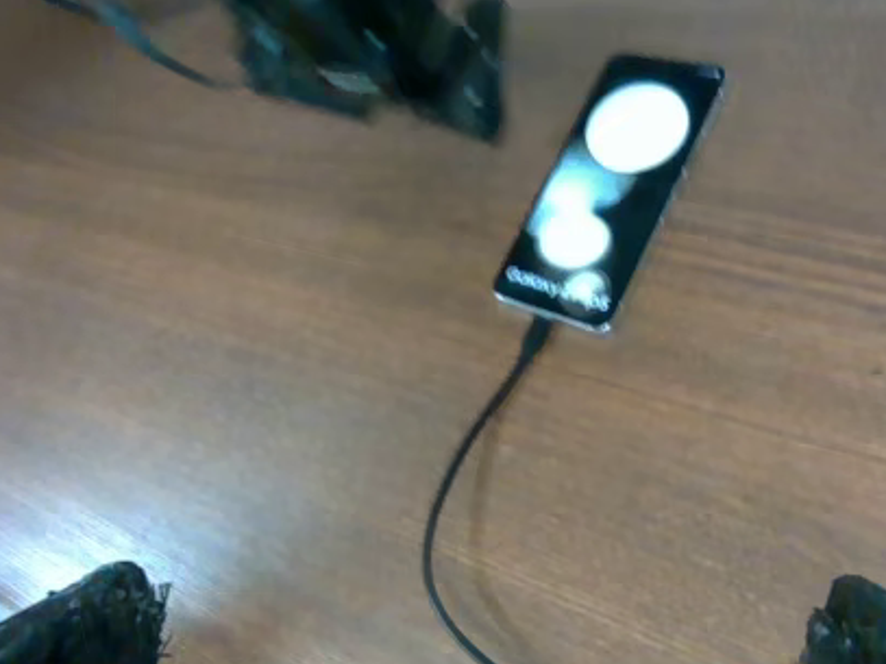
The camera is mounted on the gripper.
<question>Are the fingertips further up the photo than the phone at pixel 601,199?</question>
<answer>no</answer>
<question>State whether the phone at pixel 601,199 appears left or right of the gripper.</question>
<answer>right</answer>
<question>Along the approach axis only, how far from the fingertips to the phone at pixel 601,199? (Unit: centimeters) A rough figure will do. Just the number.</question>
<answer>31</answer>
